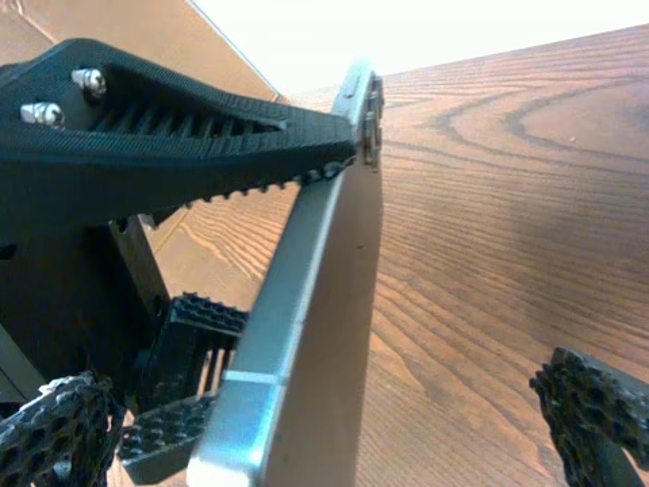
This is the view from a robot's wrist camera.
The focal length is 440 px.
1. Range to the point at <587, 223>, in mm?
approximately 294 mm
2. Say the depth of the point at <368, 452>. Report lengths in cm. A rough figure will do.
approximately 30 cm
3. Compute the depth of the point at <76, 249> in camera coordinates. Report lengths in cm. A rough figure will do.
approximately 11 cm
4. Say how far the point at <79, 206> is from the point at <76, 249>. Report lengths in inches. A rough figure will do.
approximately 2 in
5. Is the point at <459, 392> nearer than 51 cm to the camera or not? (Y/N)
Y
